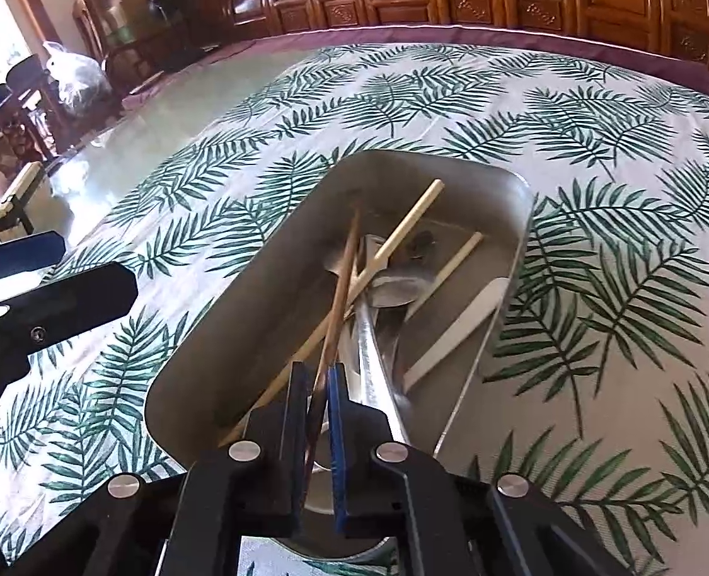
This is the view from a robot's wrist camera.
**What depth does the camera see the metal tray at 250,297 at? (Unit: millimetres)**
195

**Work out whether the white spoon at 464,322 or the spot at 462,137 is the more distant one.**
spot at 462,137

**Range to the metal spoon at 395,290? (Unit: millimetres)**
197

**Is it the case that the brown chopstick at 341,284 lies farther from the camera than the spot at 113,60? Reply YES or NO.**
NO.

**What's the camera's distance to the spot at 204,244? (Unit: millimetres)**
302

